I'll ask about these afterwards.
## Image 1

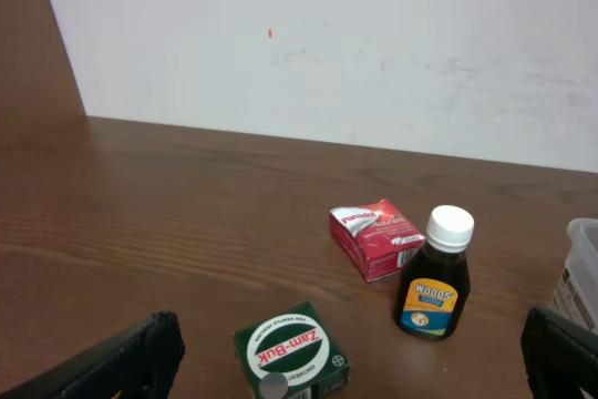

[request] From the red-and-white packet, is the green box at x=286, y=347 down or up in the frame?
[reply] down
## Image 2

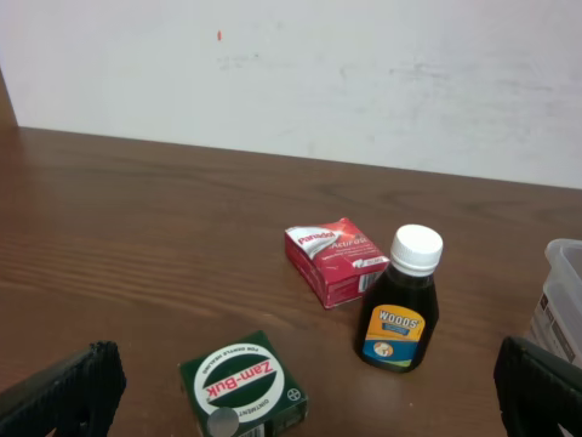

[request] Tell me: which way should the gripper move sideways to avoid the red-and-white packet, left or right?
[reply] left
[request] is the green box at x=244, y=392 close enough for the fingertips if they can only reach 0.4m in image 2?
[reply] yes
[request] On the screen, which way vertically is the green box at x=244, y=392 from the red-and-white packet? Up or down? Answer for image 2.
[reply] down
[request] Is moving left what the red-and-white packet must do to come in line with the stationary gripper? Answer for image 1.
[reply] yes
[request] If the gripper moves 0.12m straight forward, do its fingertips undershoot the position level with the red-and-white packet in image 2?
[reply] yes
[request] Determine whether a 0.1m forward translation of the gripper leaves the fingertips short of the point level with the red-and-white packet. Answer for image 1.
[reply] yes
